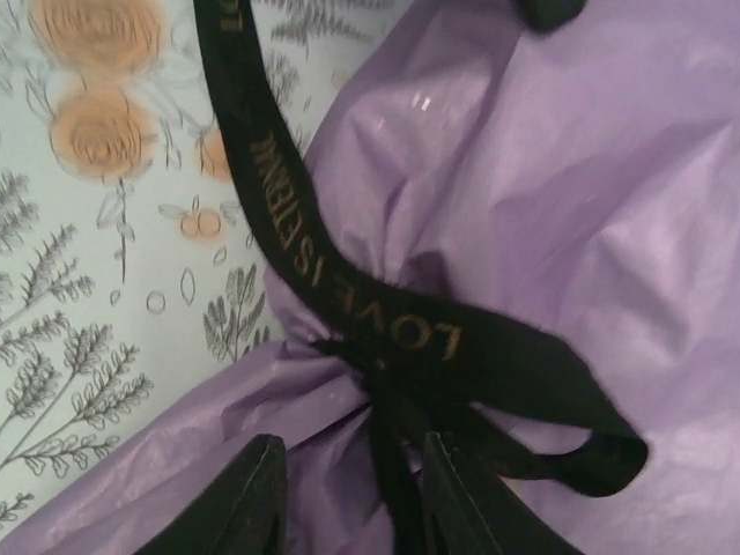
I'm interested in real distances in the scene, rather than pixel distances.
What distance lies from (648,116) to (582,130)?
0.02 meters

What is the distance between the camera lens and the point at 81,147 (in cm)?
15.0

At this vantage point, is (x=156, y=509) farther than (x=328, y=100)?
No

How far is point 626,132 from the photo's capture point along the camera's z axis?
13.1 centimetres

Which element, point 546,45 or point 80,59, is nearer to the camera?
point 546,45

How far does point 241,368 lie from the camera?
149 mm

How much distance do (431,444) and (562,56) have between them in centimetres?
10.1

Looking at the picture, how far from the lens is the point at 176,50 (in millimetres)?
173

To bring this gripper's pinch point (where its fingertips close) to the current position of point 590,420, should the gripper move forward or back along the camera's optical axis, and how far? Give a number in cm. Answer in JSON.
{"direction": "forward", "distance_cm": 3.2}

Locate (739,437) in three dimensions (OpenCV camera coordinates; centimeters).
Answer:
(11.5, 5.0, 15.7)

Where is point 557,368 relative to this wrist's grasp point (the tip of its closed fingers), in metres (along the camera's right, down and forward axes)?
(0.048, -0.012, 0.029)

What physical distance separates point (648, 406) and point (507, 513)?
4.55 inches

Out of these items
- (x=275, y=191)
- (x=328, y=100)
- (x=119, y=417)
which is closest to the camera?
(x=119, y=417)

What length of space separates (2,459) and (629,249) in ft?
0.58

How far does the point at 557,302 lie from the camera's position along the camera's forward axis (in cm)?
14.4

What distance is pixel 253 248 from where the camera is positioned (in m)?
0.17

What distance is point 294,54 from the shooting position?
19.9cm

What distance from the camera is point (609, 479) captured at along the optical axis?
141 millimetres

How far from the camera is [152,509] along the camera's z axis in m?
0.12

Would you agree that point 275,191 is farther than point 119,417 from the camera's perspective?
Yes

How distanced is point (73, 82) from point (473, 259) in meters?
0.14

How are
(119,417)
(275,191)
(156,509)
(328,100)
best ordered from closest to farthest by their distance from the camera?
(156,509) < (119,417) < (275,191) < (328,100)

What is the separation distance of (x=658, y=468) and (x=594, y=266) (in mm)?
70

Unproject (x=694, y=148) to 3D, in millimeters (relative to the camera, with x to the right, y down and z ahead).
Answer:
(88, -35, 138)

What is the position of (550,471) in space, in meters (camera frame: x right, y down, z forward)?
(0.050, 0.054, 0.139)

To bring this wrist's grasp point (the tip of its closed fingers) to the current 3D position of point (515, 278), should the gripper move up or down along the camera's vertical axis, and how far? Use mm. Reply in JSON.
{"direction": "up", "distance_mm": 35}

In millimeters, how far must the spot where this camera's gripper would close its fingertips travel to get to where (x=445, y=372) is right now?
37
